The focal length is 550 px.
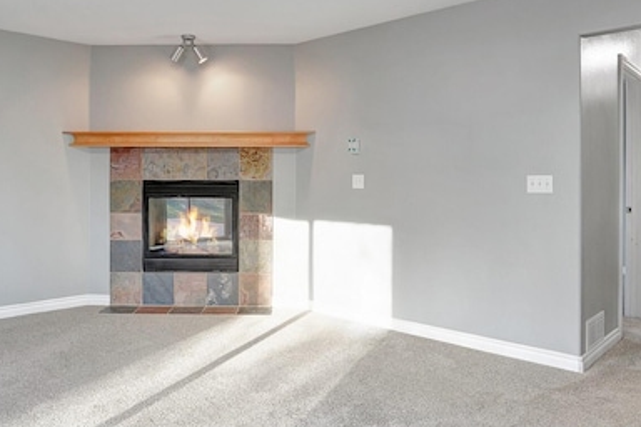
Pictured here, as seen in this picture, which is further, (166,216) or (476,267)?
(166,216)

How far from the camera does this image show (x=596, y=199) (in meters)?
3.67

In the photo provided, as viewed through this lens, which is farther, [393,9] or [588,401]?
[393,9]

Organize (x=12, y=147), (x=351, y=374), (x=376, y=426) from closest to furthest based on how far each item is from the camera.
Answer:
1. (x=376, y=426)
2. (x=351, y=374)
3. (x=12, y=147)

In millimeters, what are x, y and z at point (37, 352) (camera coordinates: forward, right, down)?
(3546, -1854, 909)

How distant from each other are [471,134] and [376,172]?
0.82 m

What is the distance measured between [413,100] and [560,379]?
2.05 metres

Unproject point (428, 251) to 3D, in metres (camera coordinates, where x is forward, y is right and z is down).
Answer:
(4.06, 0.77, 0.26)

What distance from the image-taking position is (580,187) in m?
3.38

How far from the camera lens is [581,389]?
10.4ft

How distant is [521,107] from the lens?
3561 millimetres

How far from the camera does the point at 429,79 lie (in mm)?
3976

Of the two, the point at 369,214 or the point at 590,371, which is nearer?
the point at 590,371

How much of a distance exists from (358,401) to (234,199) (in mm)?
2448

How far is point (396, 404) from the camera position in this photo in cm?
290

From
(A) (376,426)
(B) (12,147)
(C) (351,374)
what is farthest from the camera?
(B) (12,147)

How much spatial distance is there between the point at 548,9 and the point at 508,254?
1.54m

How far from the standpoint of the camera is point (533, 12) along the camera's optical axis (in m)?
3.46

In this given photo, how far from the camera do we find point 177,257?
16.0 ft

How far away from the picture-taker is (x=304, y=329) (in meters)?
4.24

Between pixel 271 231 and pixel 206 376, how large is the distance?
1.86 metres

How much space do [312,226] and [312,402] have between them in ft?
6.91

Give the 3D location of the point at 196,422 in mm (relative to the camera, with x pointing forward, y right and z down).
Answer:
(2613, -589, 980)
